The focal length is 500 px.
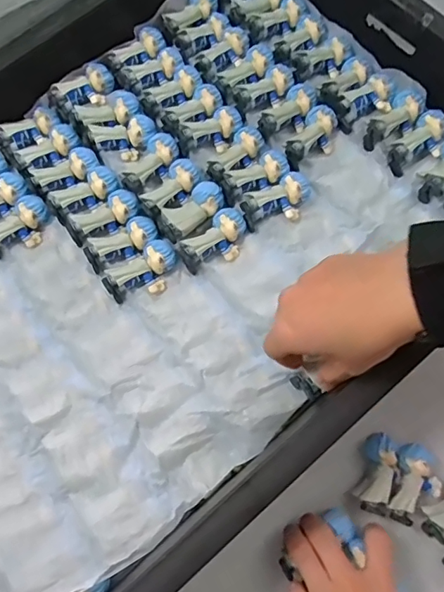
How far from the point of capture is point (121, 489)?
14.57 inches

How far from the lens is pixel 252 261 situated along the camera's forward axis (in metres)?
0.414

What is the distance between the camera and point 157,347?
399 mm

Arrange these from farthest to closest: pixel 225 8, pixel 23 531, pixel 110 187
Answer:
pixel 225 8, pixel 110 187, pixel 23 531

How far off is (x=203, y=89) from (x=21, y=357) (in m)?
0.280

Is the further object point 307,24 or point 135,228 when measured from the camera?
point 307,24

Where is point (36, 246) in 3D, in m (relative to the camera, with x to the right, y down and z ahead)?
(-0.161, -0.043, 0.425)

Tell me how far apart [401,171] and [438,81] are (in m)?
0.079

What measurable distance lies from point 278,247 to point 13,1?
17.72 inches

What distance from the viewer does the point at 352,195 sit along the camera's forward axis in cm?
42.3

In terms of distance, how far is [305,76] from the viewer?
456 millimetres

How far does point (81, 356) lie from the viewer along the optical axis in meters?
0.395

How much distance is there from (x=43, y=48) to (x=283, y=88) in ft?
0.696

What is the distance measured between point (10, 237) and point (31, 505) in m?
0.214

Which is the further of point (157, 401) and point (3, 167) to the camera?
point (3, 167)

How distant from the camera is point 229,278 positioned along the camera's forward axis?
0.409 meters

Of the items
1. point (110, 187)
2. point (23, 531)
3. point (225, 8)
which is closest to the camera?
point (23, 531)

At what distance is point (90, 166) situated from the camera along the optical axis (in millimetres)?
426

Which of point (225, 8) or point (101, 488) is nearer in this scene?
point (101, 488)

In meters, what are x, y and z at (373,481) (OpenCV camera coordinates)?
(0.119, 0.147, 0.395)

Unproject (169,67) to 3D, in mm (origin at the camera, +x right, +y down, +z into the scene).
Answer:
(-48, -212, 455)

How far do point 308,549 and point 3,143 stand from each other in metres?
0.418

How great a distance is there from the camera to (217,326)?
0.400 metres
